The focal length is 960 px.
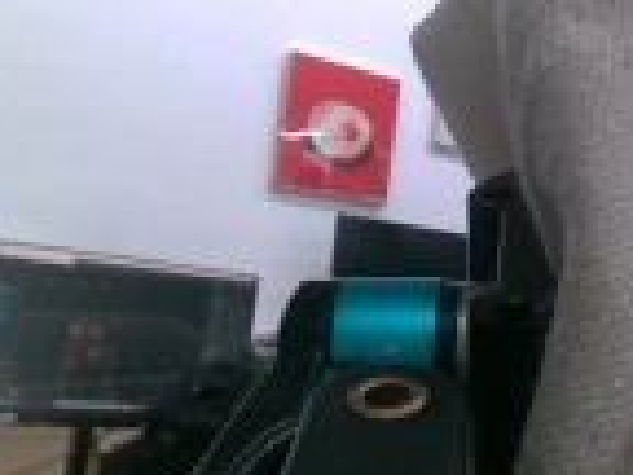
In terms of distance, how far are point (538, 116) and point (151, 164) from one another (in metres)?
3.218

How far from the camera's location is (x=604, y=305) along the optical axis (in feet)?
0.263

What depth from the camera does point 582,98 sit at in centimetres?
8.6

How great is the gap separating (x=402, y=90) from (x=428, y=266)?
27.28 inches

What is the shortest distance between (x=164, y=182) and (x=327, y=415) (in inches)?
127.83

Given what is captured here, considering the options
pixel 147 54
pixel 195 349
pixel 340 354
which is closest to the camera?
pixel 340 354

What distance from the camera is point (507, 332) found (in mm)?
85

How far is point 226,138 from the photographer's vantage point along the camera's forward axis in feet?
11.074

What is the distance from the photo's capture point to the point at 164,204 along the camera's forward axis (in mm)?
3285

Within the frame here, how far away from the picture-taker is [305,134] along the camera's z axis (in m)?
3.538

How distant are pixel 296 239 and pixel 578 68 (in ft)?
11.337

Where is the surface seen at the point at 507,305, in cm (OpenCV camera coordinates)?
(1.8, 0.6, 8.7)

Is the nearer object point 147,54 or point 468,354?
point 468,354

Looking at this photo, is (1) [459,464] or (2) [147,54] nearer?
(1) [459,464]

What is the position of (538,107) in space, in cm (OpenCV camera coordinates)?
(2.1, -1.2, 8.9)

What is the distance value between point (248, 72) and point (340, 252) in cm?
72.1

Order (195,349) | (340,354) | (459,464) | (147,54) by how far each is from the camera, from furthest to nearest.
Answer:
(147,54) > (195,349) > (340,354) > (459,464)

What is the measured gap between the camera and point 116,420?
1.965m

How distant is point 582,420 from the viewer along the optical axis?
0.254 feet

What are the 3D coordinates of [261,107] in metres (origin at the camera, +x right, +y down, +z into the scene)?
(-0.175, -0.453, 3.436)

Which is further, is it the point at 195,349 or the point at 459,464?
the point at 195,349

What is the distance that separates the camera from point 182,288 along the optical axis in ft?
6.747

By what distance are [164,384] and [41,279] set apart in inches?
12.50
